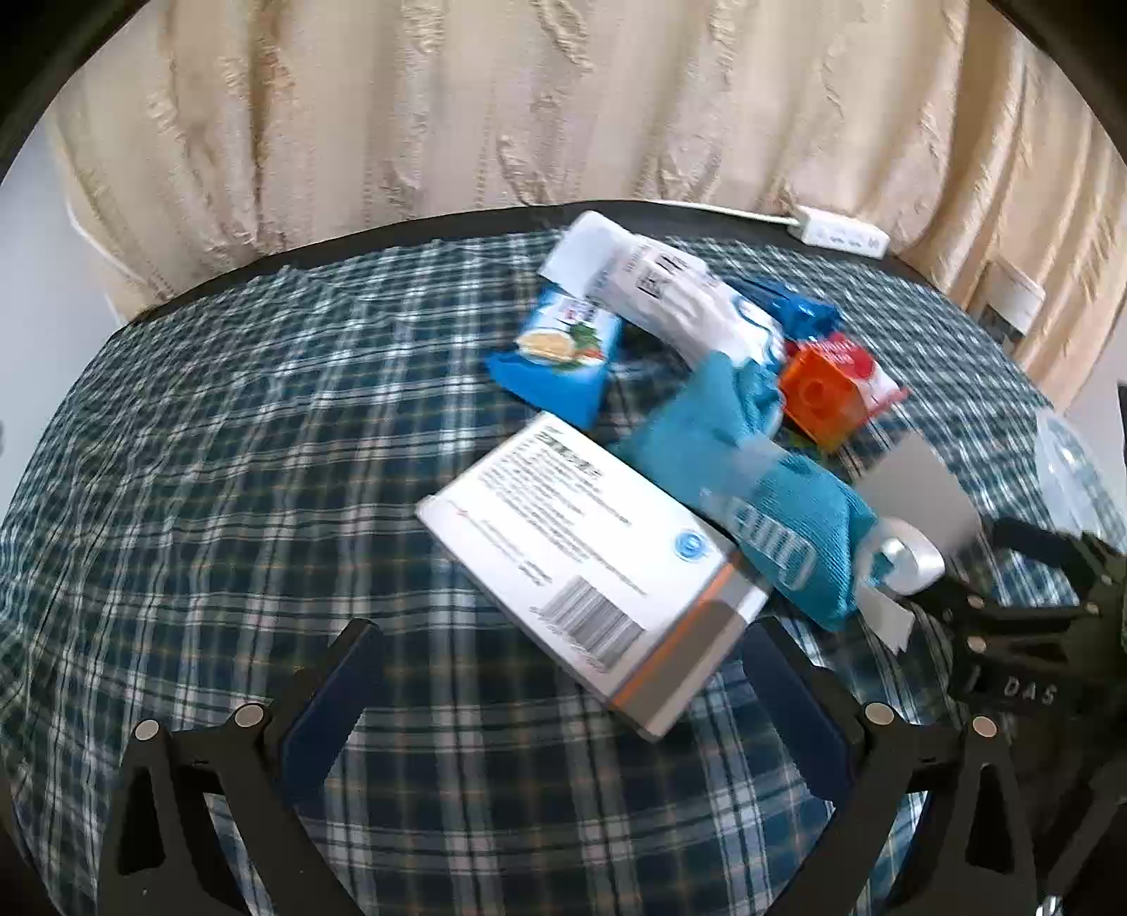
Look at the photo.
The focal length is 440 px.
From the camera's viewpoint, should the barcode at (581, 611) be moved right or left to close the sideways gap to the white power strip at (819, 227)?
right

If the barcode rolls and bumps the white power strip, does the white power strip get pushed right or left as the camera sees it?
right

